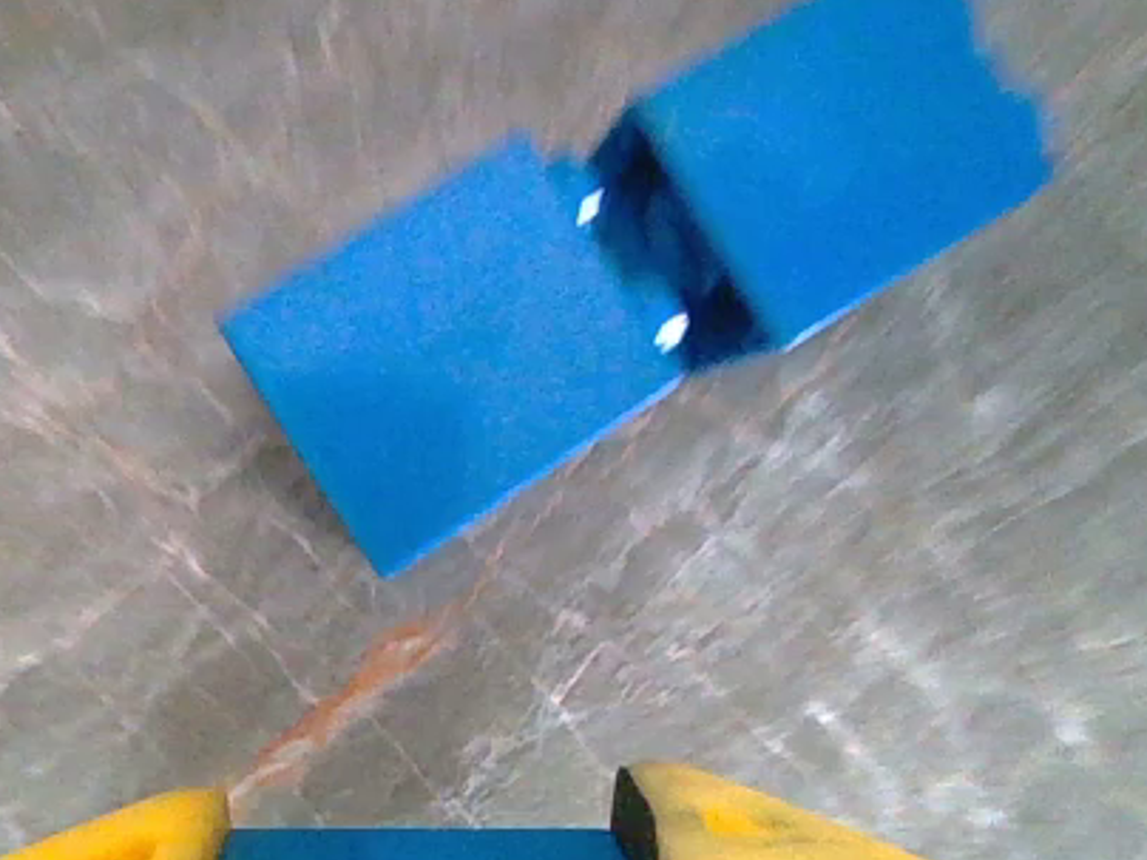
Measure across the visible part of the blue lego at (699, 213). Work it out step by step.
True size ≈ 8.6 cm
Opposite edges: (295, 446), (977, 54)
Apparent size = √((977 − 295)² + (446 − 54)²) = 787 px
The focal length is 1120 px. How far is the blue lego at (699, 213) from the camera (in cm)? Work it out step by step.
Distance = focal length × true size / apparent size = 1120 × 8.6 / 787 = 12.2 cm
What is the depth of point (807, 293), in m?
0.119
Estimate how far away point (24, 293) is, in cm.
14.2
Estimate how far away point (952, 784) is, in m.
0.150
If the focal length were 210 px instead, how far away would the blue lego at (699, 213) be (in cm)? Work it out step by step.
Distance = focal length × true size / apparent size = 210 × 8.6 / 787 = 2.3 cm
